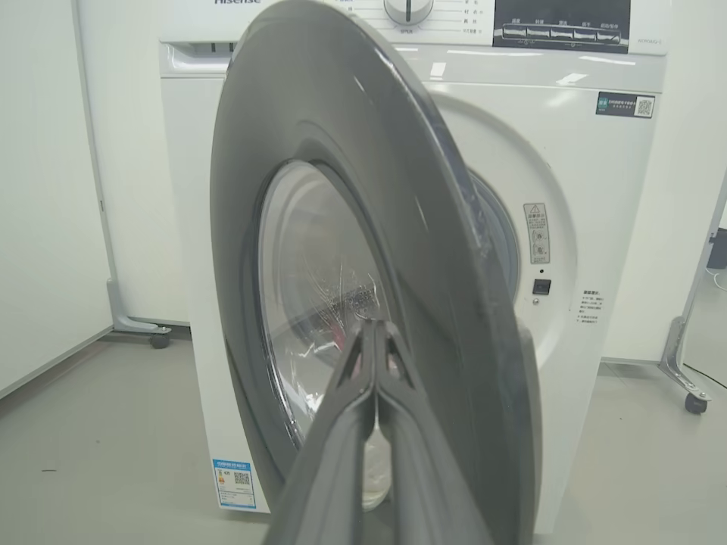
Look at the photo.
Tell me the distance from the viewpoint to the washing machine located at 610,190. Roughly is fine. ~412 mm
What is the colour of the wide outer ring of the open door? Grey
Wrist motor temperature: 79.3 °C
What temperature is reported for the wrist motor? 79.3 °C
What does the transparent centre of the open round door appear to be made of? Glass or clear plastic
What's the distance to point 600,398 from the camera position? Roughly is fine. ~1041 mm
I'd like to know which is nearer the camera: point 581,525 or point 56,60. Point 581,525
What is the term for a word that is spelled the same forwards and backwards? A palindrome
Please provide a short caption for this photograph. Gripper before an open washing machine
